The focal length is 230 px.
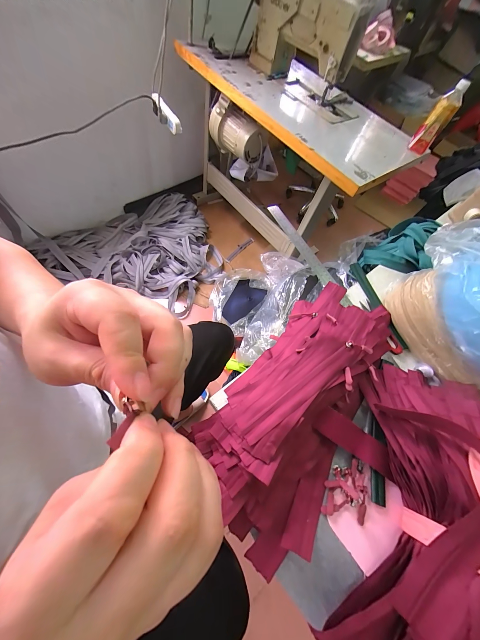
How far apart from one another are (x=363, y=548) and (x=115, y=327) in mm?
398

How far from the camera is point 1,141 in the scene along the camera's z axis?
772 mm

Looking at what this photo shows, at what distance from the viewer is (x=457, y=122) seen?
70.26 inches

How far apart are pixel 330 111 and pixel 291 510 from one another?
4.105 ft

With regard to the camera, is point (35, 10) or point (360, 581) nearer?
point (360, 581)

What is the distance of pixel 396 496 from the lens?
318mm

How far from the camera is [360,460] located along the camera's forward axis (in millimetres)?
331

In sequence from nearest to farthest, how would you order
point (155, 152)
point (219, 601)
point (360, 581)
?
point (360, 581)
point (219, 601)
point (155, 152)

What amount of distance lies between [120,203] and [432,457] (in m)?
1.554

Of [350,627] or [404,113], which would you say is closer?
[350,627]

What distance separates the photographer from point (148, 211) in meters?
1.303

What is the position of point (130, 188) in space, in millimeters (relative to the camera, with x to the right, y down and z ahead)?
(-590, -707, 1221)

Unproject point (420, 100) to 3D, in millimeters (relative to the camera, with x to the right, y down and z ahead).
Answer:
(1182, -1444, 1488)

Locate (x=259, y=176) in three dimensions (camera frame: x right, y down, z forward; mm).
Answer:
(101, -736, 1159)

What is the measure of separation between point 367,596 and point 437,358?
33.5 centimetres

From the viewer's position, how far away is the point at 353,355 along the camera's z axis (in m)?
0.348

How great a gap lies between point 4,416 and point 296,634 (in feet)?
3.570

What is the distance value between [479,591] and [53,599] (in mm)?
374

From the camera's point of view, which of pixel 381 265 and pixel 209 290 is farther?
pixel 209 290

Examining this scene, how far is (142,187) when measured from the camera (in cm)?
123.8

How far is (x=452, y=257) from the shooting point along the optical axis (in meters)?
0.346

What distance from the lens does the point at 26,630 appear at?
74 millimetres

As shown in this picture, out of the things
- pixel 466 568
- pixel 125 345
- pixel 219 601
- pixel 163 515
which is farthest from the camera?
pixel 219 601
